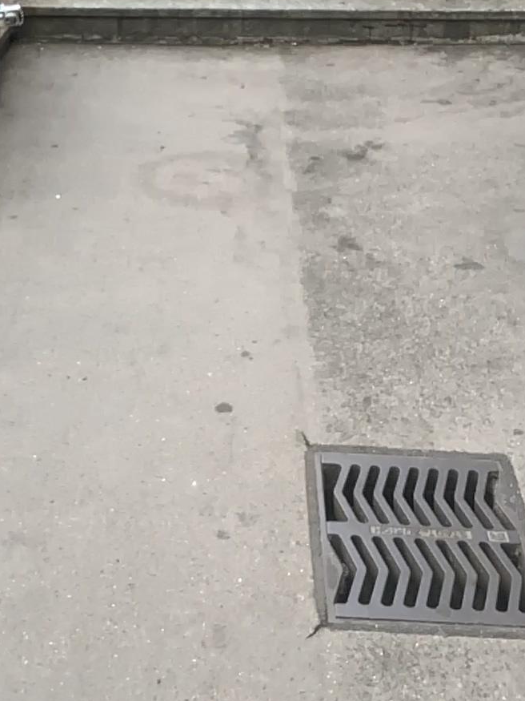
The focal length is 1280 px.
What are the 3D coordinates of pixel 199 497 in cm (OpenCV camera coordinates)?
(-13, 29, 261)

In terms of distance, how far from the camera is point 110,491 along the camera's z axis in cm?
261

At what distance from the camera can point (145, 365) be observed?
305 centimetres

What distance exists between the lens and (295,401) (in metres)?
2.95

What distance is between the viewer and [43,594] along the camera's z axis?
234cm

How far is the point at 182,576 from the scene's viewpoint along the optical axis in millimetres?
2401

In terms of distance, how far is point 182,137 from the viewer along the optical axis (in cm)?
448

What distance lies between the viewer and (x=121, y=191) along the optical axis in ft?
13.2

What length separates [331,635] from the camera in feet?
7.51

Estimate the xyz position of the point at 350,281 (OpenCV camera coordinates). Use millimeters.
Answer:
(236, -188, 3518)

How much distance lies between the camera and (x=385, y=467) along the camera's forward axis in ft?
9.08

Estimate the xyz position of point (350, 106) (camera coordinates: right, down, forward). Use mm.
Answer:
(334, -916, 4815)
